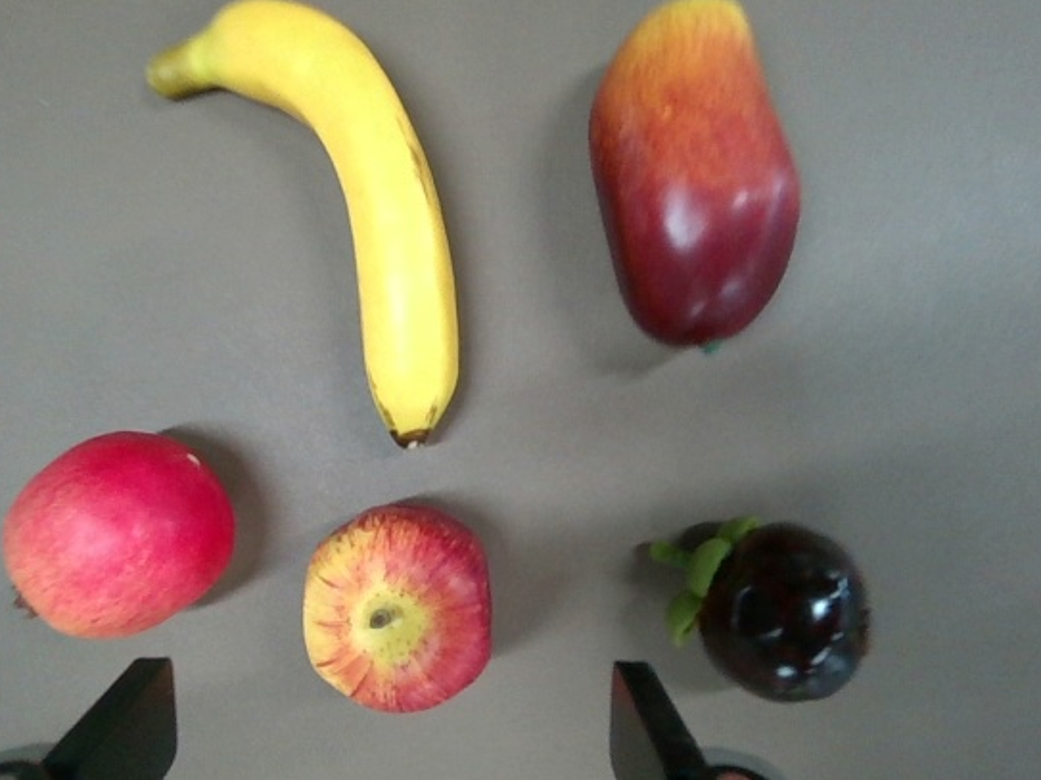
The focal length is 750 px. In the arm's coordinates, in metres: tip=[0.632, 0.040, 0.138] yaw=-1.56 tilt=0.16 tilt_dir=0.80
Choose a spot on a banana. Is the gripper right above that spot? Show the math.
Banana: at (273, 50)
Where the gripper would land: (435, 616)
Error right in the picture ≈ -0.060 m
Error up in the picture ≈ 0.206 m
Picture right, in the arm's axes = (cos(yaw), sin(yaw)) = (cos(-1.56), sin(-1.56)) = (0.011, -1.000)
Picture up, in the arm's axes = (-sin(yaw), cos(yaw)) = (1.000, 0.011)
Move = error right * picture right + error up * picture up = -0.060 * (0.011, -1.000) + 0.206 * (1.000, 0.011) = (0.205, 0.062) m
New position = tip + move = (0.632, 0.040) + (0.205, 0.062) = (0.837, 0.102) m
Distance to move = sqrt(0.205^2 + 0.062^2) = 0.214 m
Lined up (within 0.02 m)? 0.214 >= 0.02, so no
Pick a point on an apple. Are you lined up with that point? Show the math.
Apple: at (397, 616)
Where the gripper would land: (435, 616)
Error right in the picture ≈ -0.013 m
Error up in the picture ≈ -0.001 m
Picture right, in the arm's axes = (cos(yaw), sin(yaw)) = (cos(-1.56), sin(-1.56)) = (0.011, -1.000)
Picture up, in the arm's axes = (-sin(yaw), cos(yaw)) = (1.000, 0.011)
Move = error right * picture right + error up * picture up = -0.013 * (0.011, -1.000) + (-0.001) * (1.000, 0.011) = (-0.001, 0.013) m
New position = tip + move = (0.632, 0.040) + (-0.001, 0.013) = (0.631, 0.053) m
Distance to move = sqrt((-0.001)^2 + 0.013^2) = 0.013 m
Lined up (within 0.02 m)? 0.013 < 0.02, so yes
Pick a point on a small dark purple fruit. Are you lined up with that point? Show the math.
Small dark purple fruit: at (775, 596)
Where the gripper would land: (435, 616)
Error right in the picture ≈ 0.112 m
Error up in the picture ≈ 0.004 m
Picture right, in the arm's axes = (cos(yaw), sin(yaw)) = (cos(-1.56), sin(-1.56)) = (0.011, -1.000)
Picture up, in the arm's axes = (-sin(yaw), cos(yaw)) = (1.000, 0.011)
Move = error right * picture right + error up * picture up = 0.112 * (0.011, -1.000) + 0.004 * (1.000, 0.011) = (0.005, -0.112) m
New position = tip + move = (0.632, 0.040) + (0.005, -0.112) = (0.637, -0.072) m
Distance to move = sqrt(0.005^2 + (-0.112)^2) = 0.112 m
Lined up (within 0.02 m)? 0.112 >= 0.02, so no
